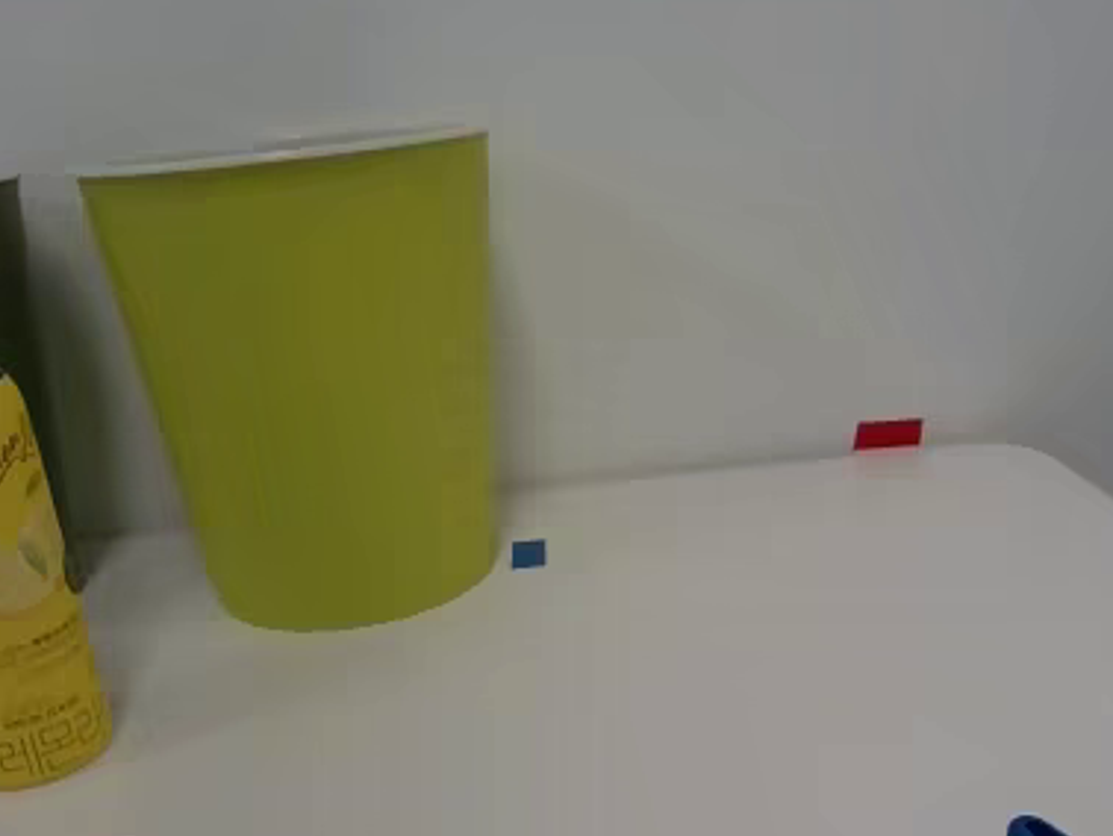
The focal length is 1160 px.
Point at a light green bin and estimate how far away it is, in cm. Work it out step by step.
Pixel: (319, 372)
Endpoints: (281, 150), (339, 626)
Span in pixels = √((339 − 281)² + (626 − 150)²) = 480 px
True span ≈ 23.1 cm
Distance = focal length × true span / span in pixels = 1160 × 23.1 / 480 = 55.8 cm
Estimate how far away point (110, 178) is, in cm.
48.9
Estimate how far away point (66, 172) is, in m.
0.643
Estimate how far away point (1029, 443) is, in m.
0.768
